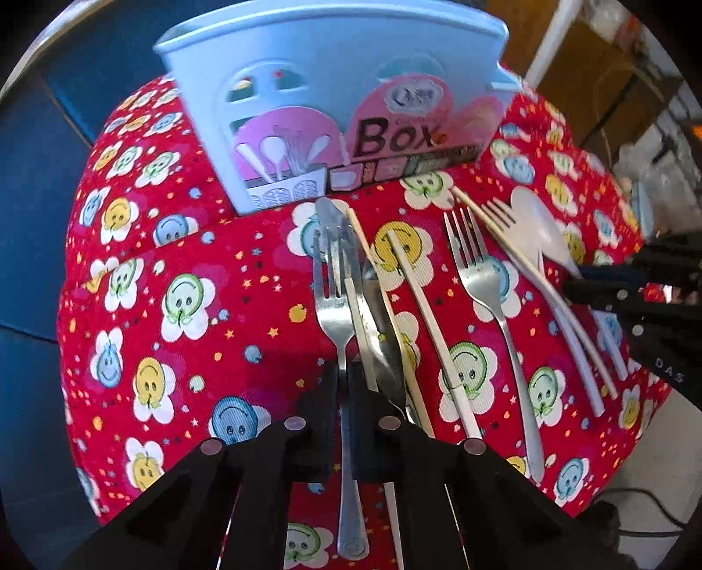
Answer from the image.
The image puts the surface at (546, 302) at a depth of 134 millimeters.
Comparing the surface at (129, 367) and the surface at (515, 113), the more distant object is the surface at (515, 113).
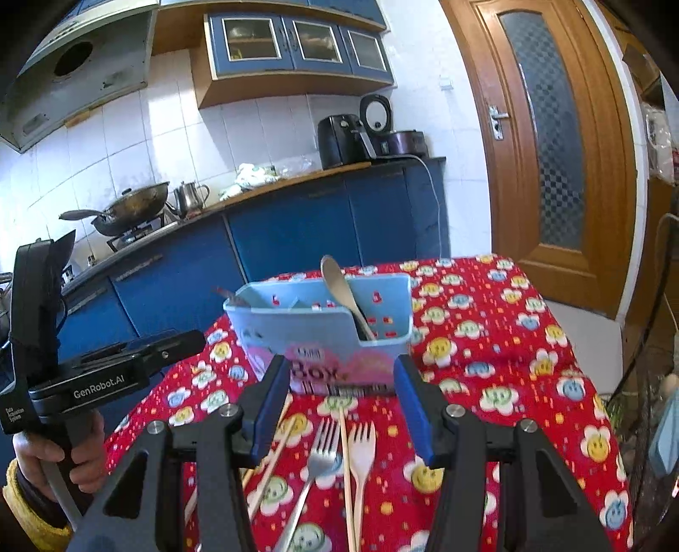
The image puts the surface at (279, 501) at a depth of 161 millimeters.
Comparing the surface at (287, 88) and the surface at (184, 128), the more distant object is the surface at (287, 88).
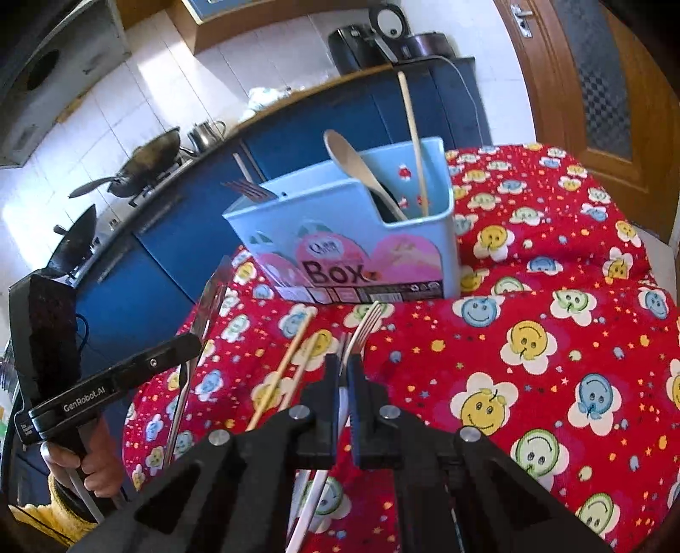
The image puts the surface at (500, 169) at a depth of 281 millimeters.
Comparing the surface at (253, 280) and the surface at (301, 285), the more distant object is the surface at (253, 280).
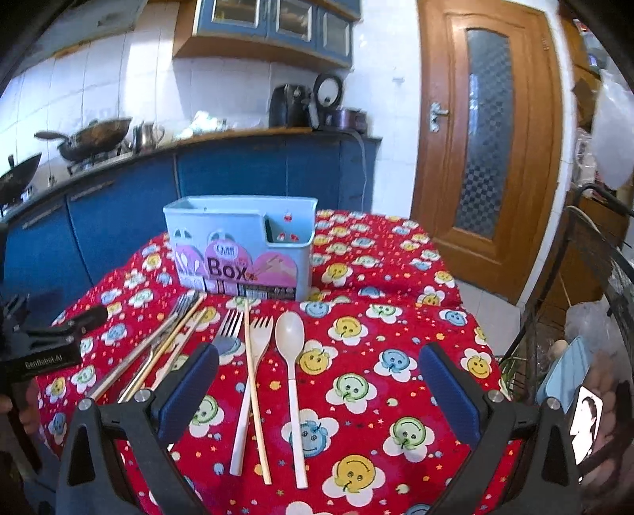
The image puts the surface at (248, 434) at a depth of 144 millimeters.
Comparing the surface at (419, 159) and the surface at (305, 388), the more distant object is the surface at (419, 159).
